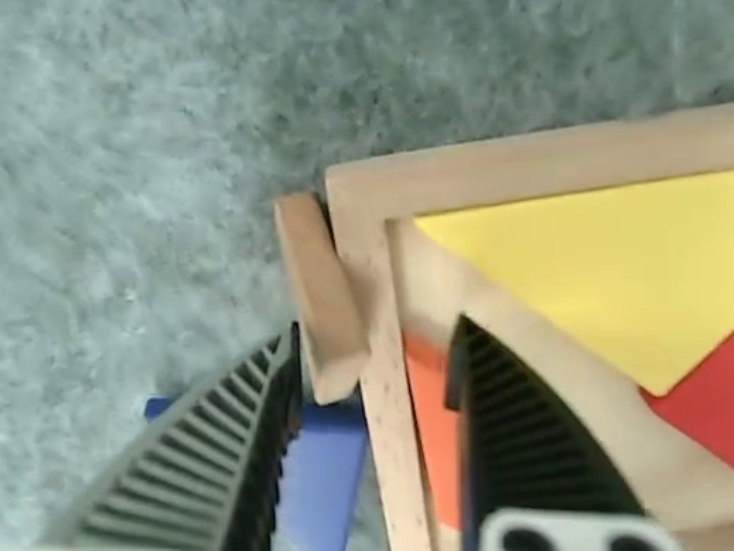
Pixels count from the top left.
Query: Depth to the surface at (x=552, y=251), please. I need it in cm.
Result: About 12.0 centimetres.
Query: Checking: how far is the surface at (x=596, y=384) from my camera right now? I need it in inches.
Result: 5.6 inches.
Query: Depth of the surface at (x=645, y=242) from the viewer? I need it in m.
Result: Somewhere near 0.120 metres.
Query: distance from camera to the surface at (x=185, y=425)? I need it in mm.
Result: The surface at (x=185, y=425) sits about 97 millimetres away.
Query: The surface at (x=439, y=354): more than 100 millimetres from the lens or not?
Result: yes
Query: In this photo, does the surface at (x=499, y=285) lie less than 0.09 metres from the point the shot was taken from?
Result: no
